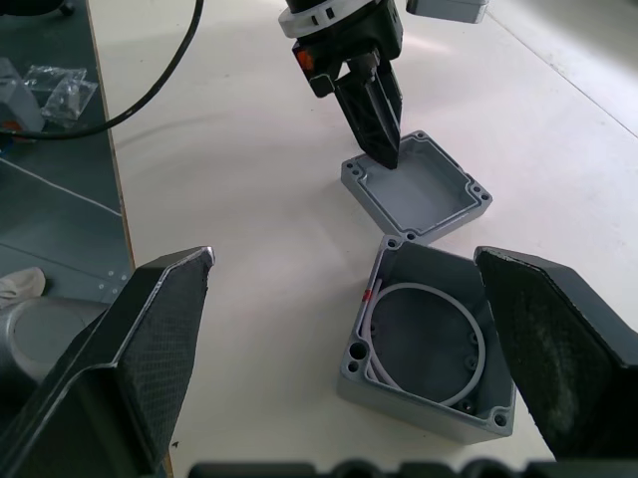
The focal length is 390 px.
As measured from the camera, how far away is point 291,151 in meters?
0.294

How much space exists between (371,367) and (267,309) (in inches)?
3.07

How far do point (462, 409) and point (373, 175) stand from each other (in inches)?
6.28

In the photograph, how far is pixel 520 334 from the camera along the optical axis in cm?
8.1

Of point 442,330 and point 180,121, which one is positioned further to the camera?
point 180,121

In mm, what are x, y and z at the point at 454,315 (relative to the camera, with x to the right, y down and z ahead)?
(74, 42, 214)

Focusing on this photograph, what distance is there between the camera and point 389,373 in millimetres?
200

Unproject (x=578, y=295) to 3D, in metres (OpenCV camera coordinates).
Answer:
(0.046, 0.010, 0.069)

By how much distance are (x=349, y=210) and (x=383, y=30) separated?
11.1 cm

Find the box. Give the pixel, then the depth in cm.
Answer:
(429, 345), 20.7 cm

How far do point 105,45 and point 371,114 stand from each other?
0.954 ft

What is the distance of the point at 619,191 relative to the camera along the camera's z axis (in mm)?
277

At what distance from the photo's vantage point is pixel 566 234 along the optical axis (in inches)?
10.11

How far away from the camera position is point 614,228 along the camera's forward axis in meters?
0.259

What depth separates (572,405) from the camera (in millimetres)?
66

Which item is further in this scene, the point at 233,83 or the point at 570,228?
the point at 233,83

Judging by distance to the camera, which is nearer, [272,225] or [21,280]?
[272,225]

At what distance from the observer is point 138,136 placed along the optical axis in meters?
0.303
